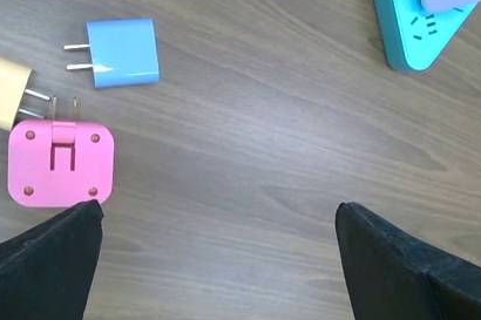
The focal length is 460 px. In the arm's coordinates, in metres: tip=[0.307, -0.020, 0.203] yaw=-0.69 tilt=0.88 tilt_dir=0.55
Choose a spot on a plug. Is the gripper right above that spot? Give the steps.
Plug: pixel (122, 48)
Going straight down, the gripper lands at: (130, 165)
Offset right in the image ≈ -0.008 m
Offset up in the image ≈ 0.078 m
Image right, in the arm's axes = (cos(yaw), sin(yaw)) = (cos(-0.69), sin(-0.69)) = (0.771, -0.637)
Image up, in the arm's axes = (-sin(yaw), cos(yaw)) = (0.637, 0.771)
Move = offset right × image right + offset up × image up = -0.008 × (0.771, -0.637) + 0.078 × (0.637, 0.771) = (0.044, 0.065) m
Goal = tip + move = (0.307, -0.020) + (0.044, 0.065) = (0.351, 0.045) m
Distance to move = √(0.044² + 0.065²) = 0.078 m
Lined up (within 0.02 m)? 0.078 ≥ 0.02, so no
